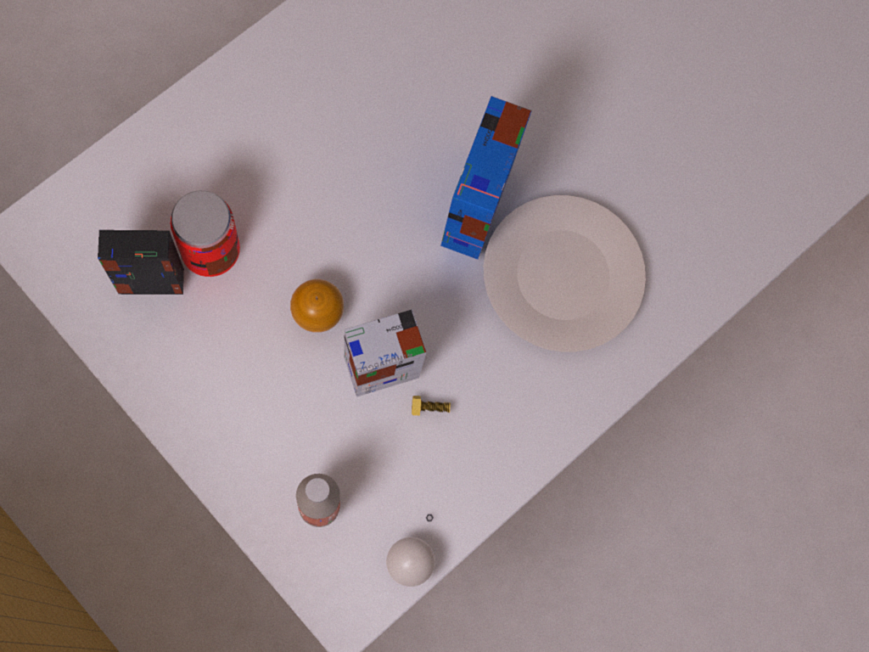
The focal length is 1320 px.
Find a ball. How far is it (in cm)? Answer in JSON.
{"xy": [410, 561], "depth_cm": 176.5}
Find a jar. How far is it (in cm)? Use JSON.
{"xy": [205, 233], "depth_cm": 177.9}
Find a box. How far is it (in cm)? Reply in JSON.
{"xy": [484, 177], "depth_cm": 175.8}
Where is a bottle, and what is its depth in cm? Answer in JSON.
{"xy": [318, 500], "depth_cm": 166.7}
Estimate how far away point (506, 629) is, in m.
2.70
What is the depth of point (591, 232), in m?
1.96
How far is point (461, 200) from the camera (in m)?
1.75
